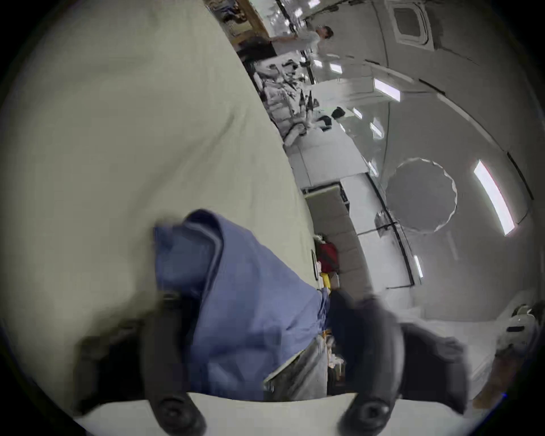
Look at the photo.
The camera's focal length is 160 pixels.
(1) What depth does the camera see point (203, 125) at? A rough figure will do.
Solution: Approximately 15 cm
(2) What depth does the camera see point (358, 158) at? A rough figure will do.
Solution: Approximately 285 cm
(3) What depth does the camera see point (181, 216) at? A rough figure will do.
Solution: Approximately 10 cm
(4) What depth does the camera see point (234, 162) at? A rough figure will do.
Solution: Approximately 20 cm
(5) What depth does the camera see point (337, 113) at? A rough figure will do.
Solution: Approximately 220 cm
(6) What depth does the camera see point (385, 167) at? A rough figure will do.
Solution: Approximately 724 cm
